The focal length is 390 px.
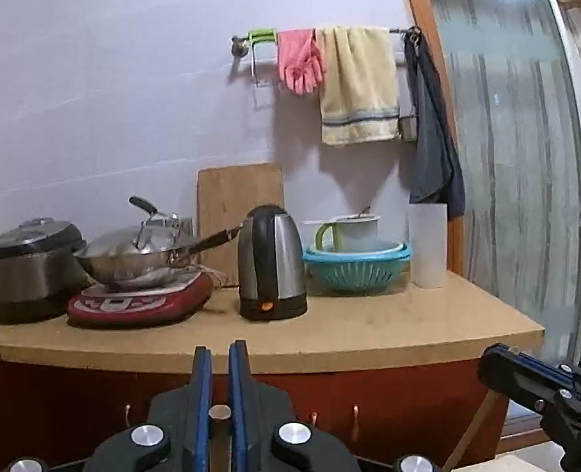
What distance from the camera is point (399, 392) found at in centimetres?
65.2

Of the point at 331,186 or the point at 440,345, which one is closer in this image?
the point at 440,345

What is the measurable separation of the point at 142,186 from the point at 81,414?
749 mm

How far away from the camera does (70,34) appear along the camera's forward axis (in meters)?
1.143

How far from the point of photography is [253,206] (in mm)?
1154

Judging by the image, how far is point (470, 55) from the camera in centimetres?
136.6

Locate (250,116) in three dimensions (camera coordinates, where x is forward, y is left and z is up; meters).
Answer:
(1.170, 0.115, 0.371)

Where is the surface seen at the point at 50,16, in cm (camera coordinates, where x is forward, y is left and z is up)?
(113.5, 87.9, 88.0)

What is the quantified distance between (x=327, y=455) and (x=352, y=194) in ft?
3.756

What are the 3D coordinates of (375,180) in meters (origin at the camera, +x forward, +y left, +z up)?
(1.181, -0.265, 0.171)

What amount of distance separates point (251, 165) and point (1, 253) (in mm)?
749

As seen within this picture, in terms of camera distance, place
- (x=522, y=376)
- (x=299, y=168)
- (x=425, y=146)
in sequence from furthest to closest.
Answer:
(x=299, y=168), (x=425, y=146), (x=522, y=376)

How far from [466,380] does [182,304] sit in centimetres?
61.6

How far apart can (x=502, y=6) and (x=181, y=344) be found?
5.900ft

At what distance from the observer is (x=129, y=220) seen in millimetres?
1205

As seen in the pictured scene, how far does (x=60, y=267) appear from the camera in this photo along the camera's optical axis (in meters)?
0.872

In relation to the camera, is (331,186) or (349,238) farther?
(331,186)

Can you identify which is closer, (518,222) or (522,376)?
(522,376)

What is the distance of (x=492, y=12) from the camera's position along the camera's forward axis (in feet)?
4.361

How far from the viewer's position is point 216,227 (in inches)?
45.58

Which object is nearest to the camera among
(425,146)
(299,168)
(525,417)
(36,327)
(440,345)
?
(440,345)

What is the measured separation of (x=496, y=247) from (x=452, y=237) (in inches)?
18.01

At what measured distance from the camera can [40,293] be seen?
0.814 meters
